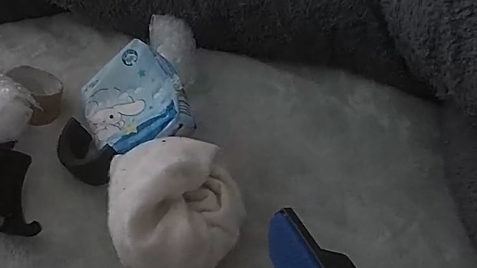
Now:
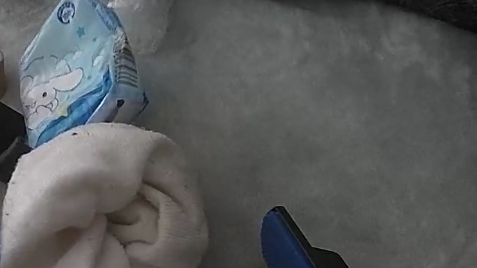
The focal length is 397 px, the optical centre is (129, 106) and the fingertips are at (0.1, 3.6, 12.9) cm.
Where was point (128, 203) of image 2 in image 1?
[200, 186]
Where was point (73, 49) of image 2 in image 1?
[135, 85]
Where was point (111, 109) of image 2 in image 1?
[174, 129]
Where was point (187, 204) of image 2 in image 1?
[234, 188]
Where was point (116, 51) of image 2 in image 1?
[176, 90]
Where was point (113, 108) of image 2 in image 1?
[176, 128]
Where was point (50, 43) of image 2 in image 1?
[114, 79]
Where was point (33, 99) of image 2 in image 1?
[101, 119]
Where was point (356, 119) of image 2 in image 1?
[331, 149]
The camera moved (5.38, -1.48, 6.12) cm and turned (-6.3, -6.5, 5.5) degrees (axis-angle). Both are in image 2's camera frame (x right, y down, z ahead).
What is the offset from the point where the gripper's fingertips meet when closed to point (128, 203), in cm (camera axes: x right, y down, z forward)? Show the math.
Match in image 1: (200, 186)
Lens distortion: small
With the camera's turn undone = (200, 186) rotated by (6.3, 6.5, -5.5) degrees = (252, 134)
Parallax in x = 252 - 128 = 124 px
Pixels from centre = 252 - 129 = 123 px
Depth = (focal length * move right - pixels from centre * move ahead) / parallax = (397 * 5.38 - 123 * 6.12) / 124 = (2135.86 - 752.76) / 124 = 1383.1 / 124 = 11.2 cm
Right of the camera = (x - centre x) * depth / focal length = (128 - 129) * 11.2 / 397 = 0.0 cm
Down from the camera = (y - centre y) * depth / focal length = (203 - 106) * 11.2 / 397 = 2.7 cm
Offset = (right, down, depth) - fingertips = (0.0, 2.7, 11.2) - (0.1, 3.6, 12.9) = (-0.1, -0.9, -1.7) cm
Between the fingers? maybe
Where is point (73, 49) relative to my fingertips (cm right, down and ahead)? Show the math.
Match in image 1: (135, 85)
Lens distortion: small
With the camera's turn undone = (135, 85) rotated by (6.3, 6.5, -5.5) degrees = (176, 38)
Parallax in x = 176 - 73 = 103 px
Pixels from centre = 176 - 129 = 47 px
Depth = (focal length * move right - pixels from centre * move ahead) / parallax = (397 * 5.38 - 47 * 6.12) / 103 = (2135.86 - 287.64) / 103 = 1848.22 / 103 = 17.9 cm
Right of the camera = (x - centre x) * depth / focal length = (73 - 129) * 17.9 / 397 = -2.5 cm
Down from the camera = (y - centre y) * depth / focal length = (49 - 106) * 17.9 / 397 = -2.6 cm
Offset = (right, down, depth) - fingertips = (-2.5, -2.6, 17.9) - (0.1, 3.6, 12.9) = (-2.6, -6.2, 5.0) cm
Between the fingers? no
